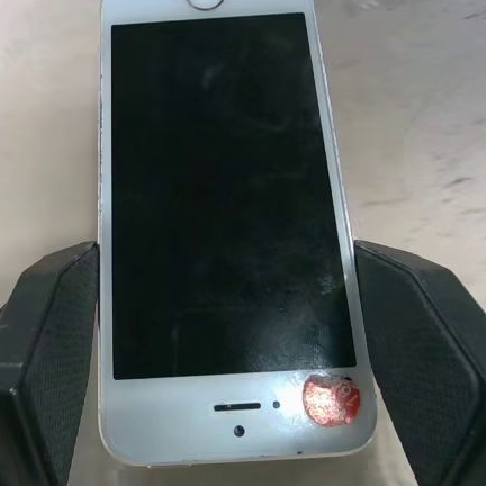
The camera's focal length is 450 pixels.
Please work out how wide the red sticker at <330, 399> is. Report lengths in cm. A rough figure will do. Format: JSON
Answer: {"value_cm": 1}
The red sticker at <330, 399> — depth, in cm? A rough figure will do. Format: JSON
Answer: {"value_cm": 9}
